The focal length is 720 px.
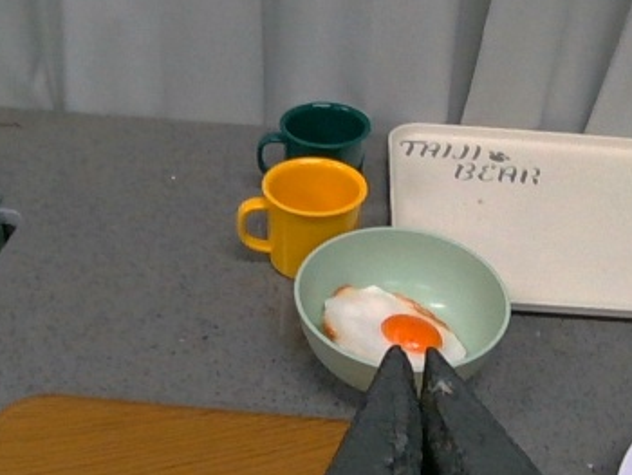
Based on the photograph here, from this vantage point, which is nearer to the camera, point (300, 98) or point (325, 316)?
point (325, 316)

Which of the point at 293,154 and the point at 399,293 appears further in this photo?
the point at 293,154

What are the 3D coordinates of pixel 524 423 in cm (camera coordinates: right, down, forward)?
(12.8, 11.4, 43.6)

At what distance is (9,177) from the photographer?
0.650 meters

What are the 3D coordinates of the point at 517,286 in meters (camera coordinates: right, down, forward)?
(0.153, 0.037, 0.542)

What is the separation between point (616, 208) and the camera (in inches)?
25.06

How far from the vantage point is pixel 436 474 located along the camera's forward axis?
0.080 metres

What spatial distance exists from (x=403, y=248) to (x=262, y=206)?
10.5 centimetres

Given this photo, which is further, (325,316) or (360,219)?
(360,219)

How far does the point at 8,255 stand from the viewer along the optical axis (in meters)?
0.557

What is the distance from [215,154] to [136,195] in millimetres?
98

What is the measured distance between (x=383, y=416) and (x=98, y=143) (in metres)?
0.668

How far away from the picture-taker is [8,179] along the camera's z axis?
2.122 feet

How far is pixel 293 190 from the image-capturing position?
1.787 feet

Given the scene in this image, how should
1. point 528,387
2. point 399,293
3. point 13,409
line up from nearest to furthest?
point 13,409
point 528,387
point 399,293

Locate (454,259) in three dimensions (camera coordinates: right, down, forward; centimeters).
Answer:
(9.3, 1.5, 48.5)

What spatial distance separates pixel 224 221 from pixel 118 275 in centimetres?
10.4

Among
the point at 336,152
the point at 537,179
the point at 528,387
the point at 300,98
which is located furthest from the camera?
the point at 300,98

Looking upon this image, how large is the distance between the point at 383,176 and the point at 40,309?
32.2 centimetres

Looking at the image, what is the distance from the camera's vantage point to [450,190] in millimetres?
648

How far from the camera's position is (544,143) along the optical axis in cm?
71.9

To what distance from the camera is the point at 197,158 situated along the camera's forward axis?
68.6 centimetres

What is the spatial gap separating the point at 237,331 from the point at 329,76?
1.047ft
